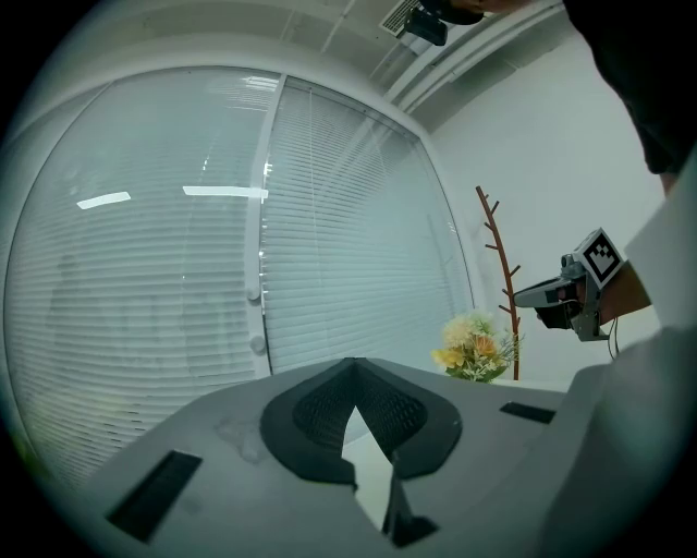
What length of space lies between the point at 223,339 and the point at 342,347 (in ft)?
0.910

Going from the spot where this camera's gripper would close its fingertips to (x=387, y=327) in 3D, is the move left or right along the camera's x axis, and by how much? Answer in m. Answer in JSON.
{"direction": "right", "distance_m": 0.107}

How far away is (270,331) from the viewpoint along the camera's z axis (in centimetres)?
33.1

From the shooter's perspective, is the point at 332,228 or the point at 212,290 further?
the point at 332,228

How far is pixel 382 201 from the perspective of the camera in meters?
0.615

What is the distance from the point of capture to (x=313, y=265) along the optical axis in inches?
16.35

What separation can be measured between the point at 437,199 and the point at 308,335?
102.0 cm

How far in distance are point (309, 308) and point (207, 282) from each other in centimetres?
23.6

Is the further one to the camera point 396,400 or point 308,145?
point 308,145

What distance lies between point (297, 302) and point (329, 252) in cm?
16.2

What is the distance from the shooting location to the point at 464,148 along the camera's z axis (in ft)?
3.094

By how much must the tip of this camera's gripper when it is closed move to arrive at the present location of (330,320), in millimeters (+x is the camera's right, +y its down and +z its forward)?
(-58, 55, 298)

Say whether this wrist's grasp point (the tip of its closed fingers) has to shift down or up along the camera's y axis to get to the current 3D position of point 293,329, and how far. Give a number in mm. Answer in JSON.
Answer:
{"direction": "down", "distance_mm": 65}

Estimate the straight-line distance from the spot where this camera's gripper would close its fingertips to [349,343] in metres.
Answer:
0.332

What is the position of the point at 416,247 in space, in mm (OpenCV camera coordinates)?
(279, -128, 659)

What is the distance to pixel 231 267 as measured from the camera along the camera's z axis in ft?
1.022

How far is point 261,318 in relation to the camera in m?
0.325

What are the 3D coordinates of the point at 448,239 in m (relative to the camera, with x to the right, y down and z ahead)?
(0.550, -0.220, 0.834)

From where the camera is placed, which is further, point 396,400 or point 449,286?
point 449,286

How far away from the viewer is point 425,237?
28.11 inches

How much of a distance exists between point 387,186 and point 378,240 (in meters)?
0.293

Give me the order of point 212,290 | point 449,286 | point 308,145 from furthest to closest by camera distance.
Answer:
point 449,286 → point 308,145 → point 212,290

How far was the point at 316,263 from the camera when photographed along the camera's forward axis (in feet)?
1.382

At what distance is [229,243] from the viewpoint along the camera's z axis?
31.6 cm

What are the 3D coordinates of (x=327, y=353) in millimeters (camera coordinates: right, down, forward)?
(-57, 187, 384)

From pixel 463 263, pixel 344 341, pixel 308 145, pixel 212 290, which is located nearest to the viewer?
pixel 212 290

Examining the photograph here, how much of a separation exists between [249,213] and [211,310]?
24.0cm
